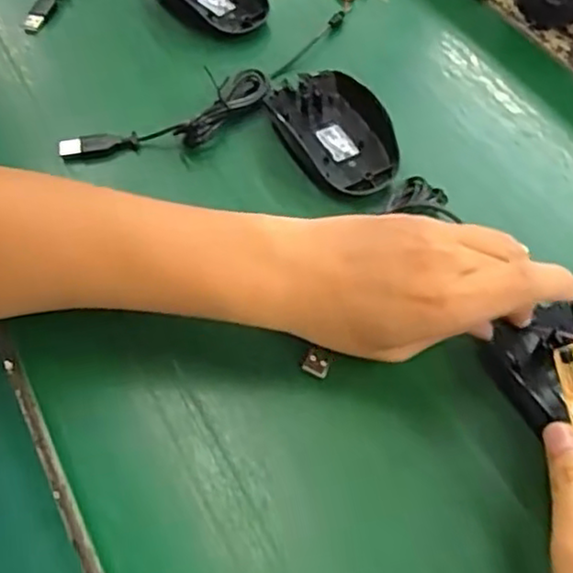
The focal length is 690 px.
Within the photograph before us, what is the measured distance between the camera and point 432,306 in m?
0.30

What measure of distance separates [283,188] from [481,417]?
17.0 centimetres

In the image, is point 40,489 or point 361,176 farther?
point 361,176

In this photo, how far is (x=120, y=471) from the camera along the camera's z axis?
33.7 cm

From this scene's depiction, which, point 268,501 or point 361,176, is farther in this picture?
point 361,176

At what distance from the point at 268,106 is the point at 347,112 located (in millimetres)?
52

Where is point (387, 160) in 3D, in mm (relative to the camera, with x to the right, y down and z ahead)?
(62, -79, 418)

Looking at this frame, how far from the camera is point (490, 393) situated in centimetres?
37.2

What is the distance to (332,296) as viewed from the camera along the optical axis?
1.008ft

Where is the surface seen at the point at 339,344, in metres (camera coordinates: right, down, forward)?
(0.024, 0.025, 0.329)

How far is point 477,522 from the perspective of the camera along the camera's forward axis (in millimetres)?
325

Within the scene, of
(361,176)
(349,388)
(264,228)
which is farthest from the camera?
(361,176)

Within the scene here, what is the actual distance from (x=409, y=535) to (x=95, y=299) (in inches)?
6.95

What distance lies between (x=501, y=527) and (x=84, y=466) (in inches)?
7.59

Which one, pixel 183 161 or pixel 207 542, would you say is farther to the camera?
pixel 183 161

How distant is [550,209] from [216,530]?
258mm

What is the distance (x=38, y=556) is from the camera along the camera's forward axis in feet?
1.03

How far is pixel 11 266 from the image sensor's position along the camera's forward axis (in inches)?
12.18

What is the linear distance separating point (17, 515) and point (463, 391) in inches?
8.64

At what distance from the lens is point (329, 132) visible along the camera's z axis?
434 millimetres

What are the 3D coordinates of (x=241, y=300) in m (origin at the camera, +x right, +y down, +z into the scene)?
(-0.020, 0.005, 0.315)

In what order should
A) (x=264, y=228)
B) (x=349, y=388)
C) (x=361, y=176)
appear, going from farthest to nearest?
(x=361, y=176) > (x=349, y=388) > (x=264, y=228)

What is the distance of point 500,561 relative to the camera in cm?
31.6
